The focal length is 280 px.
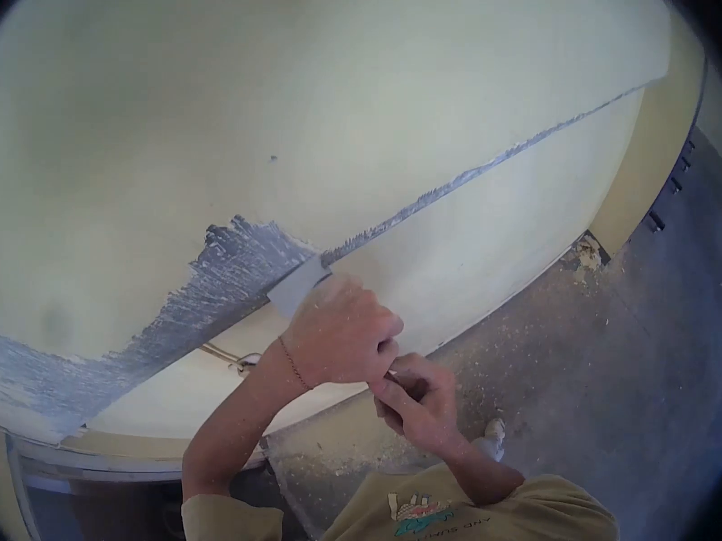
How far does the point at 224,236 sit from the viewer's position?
18.8 centimetres

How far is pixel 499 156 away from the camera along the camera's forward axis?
0.872ft

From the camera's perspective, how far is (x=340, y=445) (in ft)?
4.22

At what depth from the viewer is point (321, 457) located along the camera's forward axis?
1293 millimetres

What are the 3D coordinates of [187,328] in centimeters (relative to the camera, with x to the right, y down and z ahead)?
(-17.8, 5.9, 24.2)

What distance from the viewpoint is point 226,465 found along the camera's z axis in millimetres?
221

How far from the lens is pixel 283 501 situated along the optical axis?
3.985ft

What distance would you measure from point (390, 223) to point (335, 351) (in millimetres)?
133

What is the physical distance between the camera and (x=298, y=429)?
53.24 inches

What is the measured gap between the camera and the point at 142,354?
236mm

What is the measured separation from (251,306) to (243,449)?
0.16 meters

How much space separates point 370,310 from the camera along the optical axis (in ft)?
0.71

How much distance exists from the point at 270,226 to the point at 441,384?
0.694 ft

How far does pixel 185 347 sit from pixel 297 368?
0.524ft

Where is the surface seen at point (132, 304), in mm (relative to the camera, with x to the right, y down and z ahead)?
(-208, 30, 189)

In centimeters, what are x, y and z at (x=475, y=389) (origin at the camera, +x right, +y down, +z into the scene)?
(58.9, 59.4, 123.2)

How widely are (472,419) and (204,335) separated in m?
1.37
